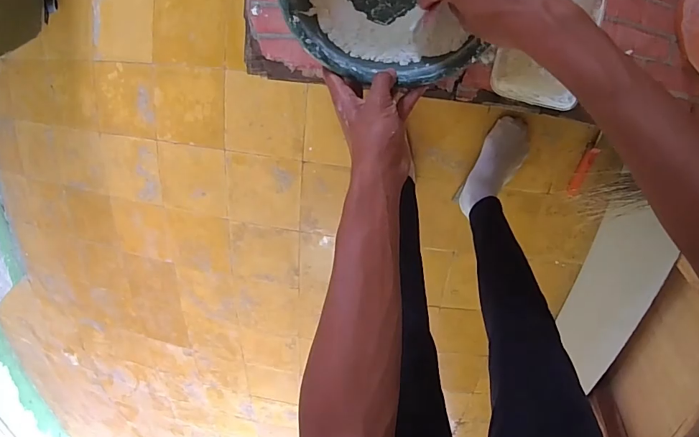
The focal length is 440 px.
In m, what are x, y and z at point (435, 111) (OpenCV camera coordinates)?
(0.185, -0.230, 0.918)

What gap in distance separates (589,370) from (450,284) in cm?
45.8

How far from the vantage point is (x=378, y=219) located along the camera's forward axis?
1.322ft

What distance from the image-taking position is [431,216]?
1096 millimetres

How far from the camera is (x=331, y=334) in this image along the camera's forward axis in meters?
0.37

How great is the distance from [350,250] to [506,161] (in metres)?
0.70

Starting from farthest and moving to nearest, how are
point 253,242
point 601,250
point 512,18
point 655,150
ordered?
point 253,242, point 601,250, point 512,18, point 655,150

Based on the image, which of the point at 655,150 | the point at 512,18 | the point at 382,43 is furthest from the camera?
the point at 382,43

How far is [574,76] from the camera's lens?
0.924 ft

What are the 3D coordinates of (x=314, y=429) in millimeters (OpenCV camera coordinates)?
(-32, 168, 323)

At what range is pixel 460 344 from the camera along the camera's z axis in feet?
4.25

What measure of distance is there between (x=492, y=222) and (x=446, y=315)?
1.508ft

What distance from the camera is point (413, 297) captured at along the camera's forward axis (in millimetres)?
724

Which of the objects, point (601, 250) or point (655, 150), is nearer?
point (655, 150)

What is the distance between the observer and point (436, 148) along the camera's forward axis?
976 mm

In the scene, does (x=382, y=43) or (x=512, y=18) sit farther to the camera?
(x=382, y=43)

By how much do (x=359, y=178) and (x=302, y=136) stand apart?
63.0 cm

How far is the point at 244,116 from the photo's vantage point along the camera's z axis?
0.99 metres

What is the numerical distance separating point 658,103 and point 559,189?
0.83 metres

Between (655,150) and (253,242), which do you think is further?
(253,242)

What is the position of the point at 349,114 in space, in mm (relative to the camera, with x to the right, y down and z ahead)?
(-1, -105, 440)

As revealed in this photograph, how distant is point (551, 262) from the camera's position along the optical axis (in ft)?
3.68

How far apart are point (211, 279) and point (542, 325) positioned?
3.095ft
